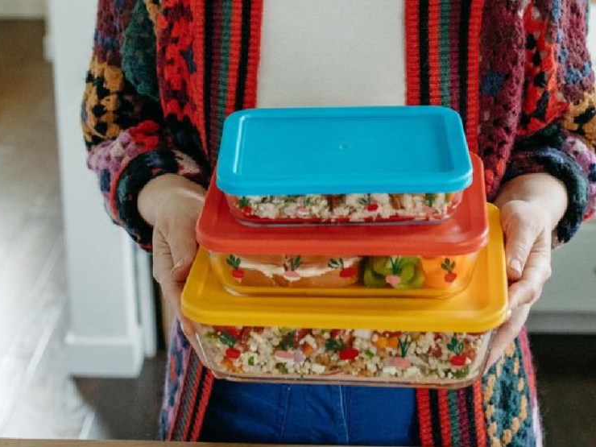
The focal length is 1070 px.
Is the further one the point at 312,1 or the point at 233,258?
the point at 312,1

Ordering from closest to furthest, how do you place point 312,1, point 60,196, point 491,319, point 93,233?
point 491,319 → point 312,1 → point 93,233 → point 60,196

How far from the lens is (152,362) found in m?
2.67

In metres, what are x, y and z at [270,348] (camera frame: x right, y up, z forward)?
(-0.02, -0.09, 0.75)

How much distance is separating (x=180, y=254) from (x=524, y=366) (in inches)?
13.8

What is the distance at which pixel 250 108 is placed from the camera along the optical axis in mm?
874

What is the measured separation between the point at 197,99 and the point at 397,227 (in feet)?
0.88

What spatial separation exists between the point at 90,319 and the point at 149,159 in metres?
1.70

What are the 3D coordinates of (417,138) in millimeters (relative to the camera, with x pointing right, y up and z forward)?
(81, 58, 724)

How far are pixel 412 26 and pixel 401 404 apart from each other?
0.32 m

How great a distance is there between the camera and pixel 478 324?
700 millimetres

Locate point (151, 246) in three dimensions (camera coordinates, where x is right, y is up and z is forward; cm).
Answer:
(-13, -2, 96)

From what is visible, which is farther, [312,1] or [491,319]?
[312,1]

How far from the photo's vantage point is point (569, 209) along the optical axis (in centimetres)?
90

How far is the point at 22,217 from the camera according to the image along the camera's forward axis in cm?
347

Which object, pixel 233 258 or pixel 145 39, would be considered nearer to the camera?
pixel 233 258

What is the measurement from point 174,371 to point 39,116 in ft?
11.2

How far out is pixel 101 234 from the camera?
243 cm

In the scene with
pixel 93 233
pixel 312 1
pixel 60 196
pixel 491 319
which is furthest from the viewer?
pixel 60 196

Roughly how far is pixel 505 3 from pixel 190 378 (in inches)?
16.5

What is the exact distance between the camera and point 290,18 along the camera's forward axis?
858mm

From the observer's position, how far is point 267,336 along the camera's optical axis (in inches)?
29.1

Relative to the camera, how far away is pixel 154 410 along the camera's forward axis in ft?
8.13
